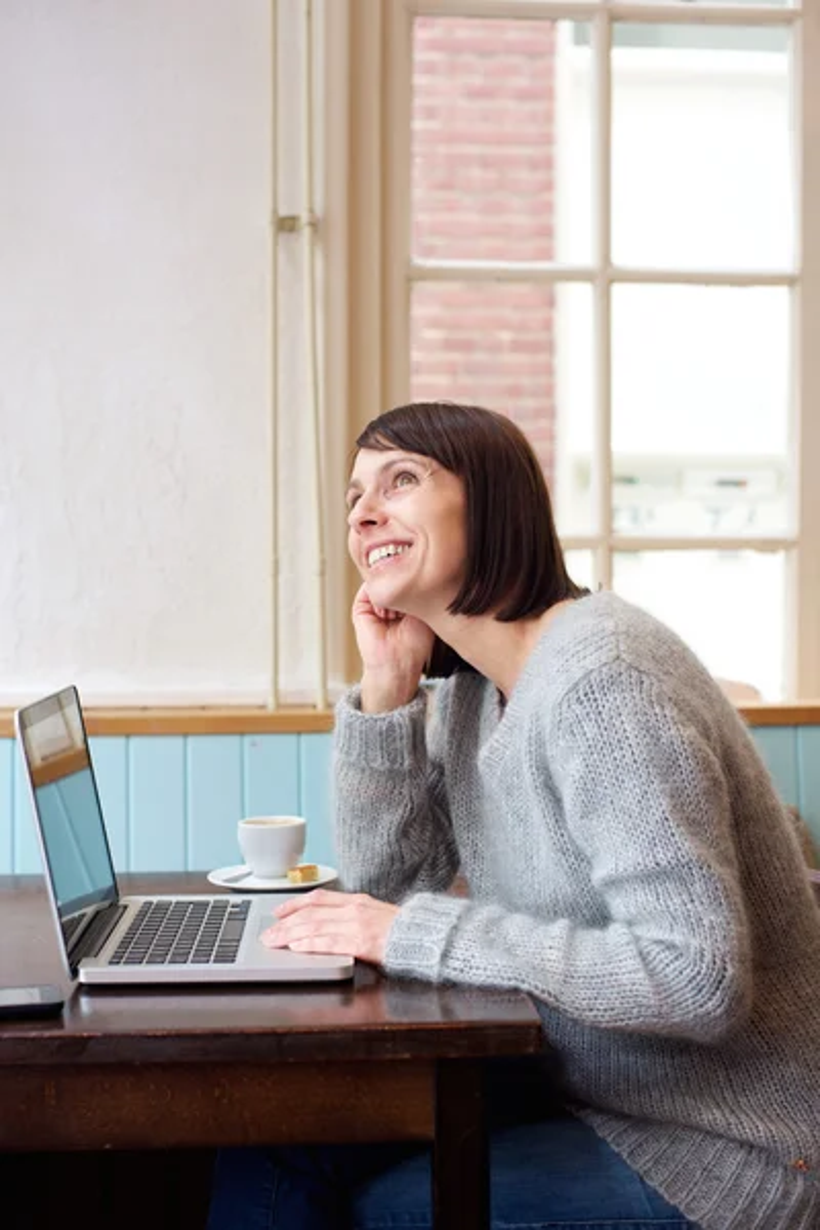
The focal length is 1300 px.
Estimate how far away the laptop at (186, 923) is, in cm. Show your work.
Edges: (44, 697), (333, 983)
Actual size ≈ 38.6 cm
Size in the image = sqrt((333 - 44)^2 + (983 - 697)^2) = 407 px
Distance from the camera = focal length * actual size / size in the image = 1300 * 38.6 / 407 = 123.3 cm
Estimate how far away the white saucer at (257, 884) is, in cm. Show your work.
Edges: (206, 879), (337, 878)
Actual size ≈ 15.4 cm
Size in the image = sqrt((337 - 206)^2 + (879 - 878)^2) = 131 px
Distance from the camera = focal length * actual size / size in the image = 1300 * 15.4 / 131 = 152.8 cm
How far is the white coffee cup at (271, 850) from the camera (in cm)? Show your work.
Edges: (238, 843), (305, 843)
Actual size ≈ 8.0 cm
Size in the image = 305 - 238 = 67 px
Distance from the camera = focal length * actual size / size in the image = 1300 * 8.0 / 67 = 155.2 cm
